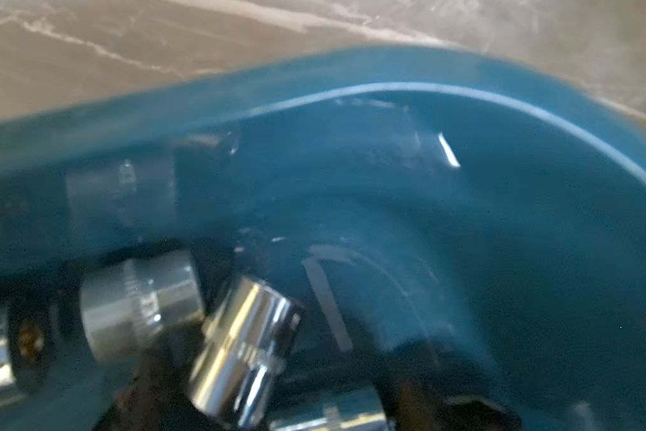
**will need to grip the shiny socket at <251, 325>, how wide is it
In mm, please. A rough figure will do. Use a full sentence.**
The real width of the shiny socket at <251, 325> is roughly 17 millimetres.

